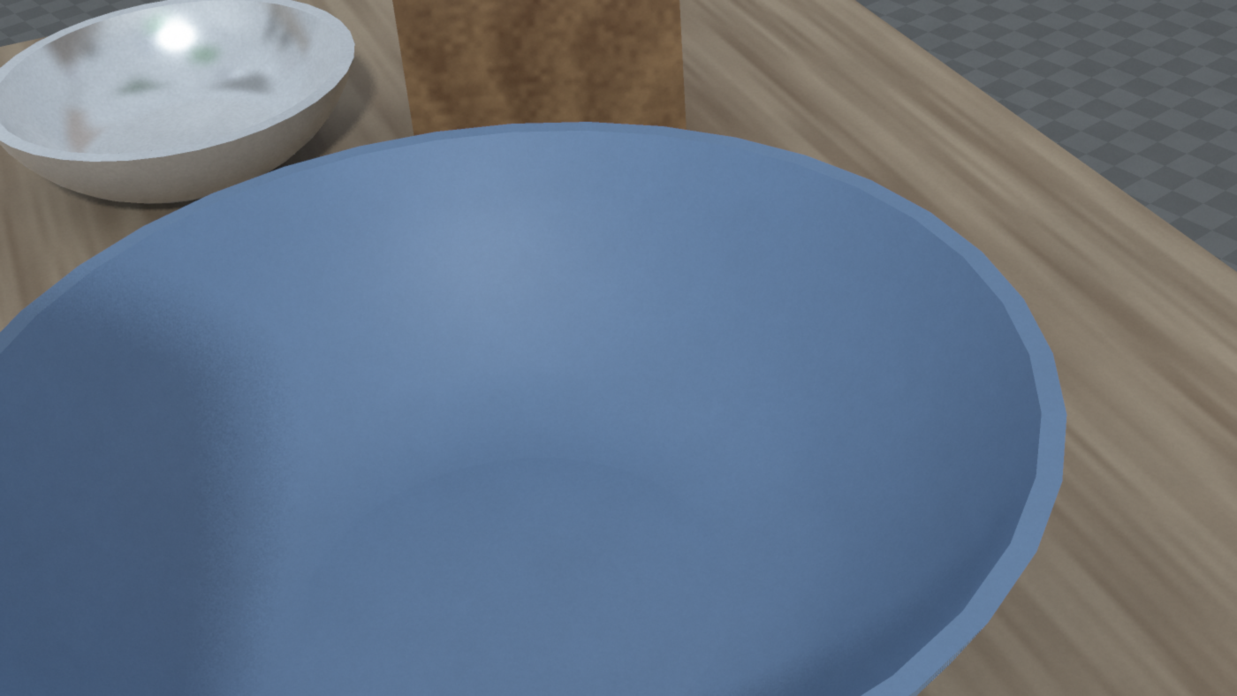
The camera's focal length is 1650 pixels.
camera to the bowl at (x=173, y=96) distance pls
About 0.37 metres
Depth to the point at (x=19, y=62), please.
About 0.36 metres
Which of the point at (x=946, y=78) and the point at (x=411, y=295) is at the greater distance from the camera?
The point at (x=946, y=78)
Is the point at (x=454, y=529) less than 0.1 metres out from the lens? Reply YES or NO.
NO
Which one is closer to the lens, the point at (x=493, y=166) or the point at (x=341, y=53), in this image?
The point at (x=493, y=166)
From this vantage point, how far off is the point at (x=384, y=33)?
About 0.41 metres
